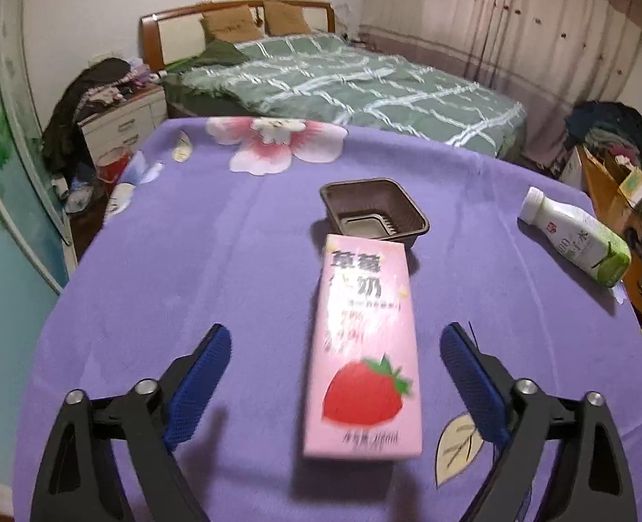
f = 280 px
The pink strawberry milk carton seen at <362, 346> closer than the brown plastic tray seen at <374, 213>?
yep
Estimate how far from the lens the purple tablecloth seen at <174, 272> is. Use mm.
185 millimeters
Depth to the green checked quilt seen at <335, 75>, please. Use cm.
111.9 centimeters
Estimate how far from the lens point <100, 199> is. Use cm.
133.1 centimeters
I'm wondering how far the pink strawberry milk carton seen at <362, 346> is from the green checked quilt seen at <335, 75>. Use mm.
1349 millimeters
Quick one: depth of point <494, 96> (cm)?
140.3 centimeters
